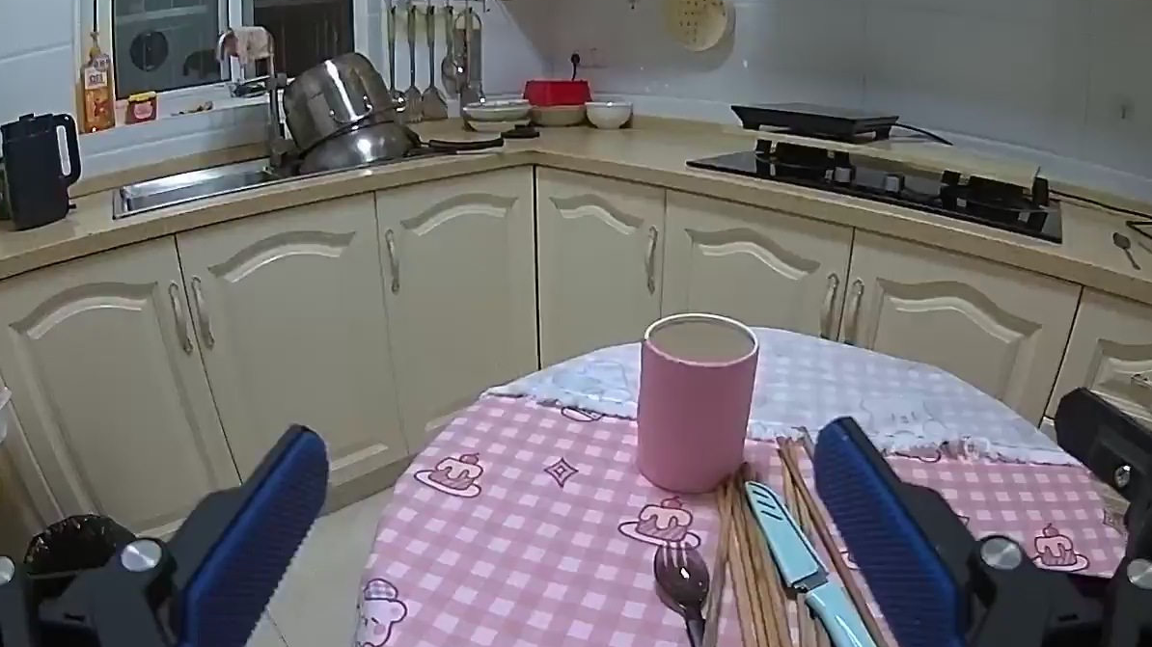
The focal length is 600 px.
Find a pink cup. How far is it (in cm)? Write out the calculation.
Location: (684, 444)
Endpoints: (638, 400), (749, 406)
Size in the image = √((749 − 638)² + (406 − 400)²) = 111 px
Actual size ≈ 7.8 cm
Depth = focal length × actual size / size in the image = 600 × 7.8 / 111 = 42.2 cm
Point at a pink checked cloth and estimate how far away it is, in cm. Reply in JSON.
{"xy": [517, 644], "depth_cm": 27.6}
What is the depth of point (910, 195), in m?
0.972
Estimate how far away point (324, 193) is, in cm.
110.5
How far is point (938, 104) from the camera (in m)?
1.213
